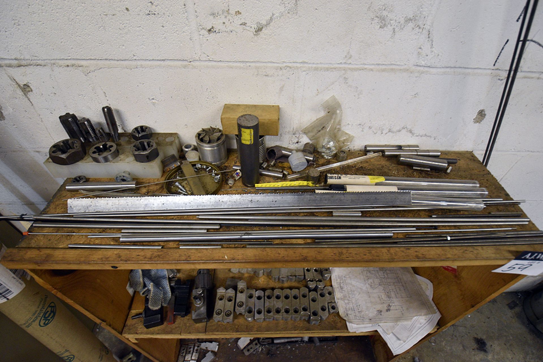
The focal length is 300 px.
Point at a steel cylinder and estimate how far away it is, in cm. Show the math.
Location: (249, 149)
Opposite edges: (247, 114), (250, 186)
Size in the image = sqrt((250 - 247)**2 + (186 - 114)**2) = 72 px
Real size ~ 13.6 cm
Distance = focal length * real size / size in the image = 300 * 13.6 / 72 = 56.7 cm
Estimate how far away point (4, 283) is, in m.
0.580
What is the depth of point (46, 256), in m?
0.506
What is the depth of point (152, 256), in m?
0.514
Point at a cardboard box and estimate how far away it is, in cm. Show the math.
Location: (251, 109)
Opposite edges: (220, 116), (278, 119)
Size in the image = sqrt((278 - 220)**2 + (119 - 116)**2) = 58 px
Real size ~ 12.2 cm
Distance = focal length * real size / size in the image = 300 * 12.2 / 58 = 63.1 cm
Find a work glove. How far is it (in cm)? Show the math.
Location: (152, 286)
Opposite edges: (133, 269), (169, 301)
Size in the image = sqrt((169 - 133)**2 + (301 - 269)**2) = 48 px
Real size ~ 12.1 cm
Distance = focal length * real size / size in the image = 300 * 12.1 / 48 = 75.6 cm
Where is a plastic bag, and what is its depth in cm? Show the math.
Location: (328, 129)
Opposite edges: (327, 158), (331, 96)
Size in the image = sqrt((331 - 327)**2 + (158 - 96)**2) = 62 px
Real size ~ 14.3 cm
Distance = focal length * real size / size in the image = 300 * 14.3 / 62 = 69.2 cm
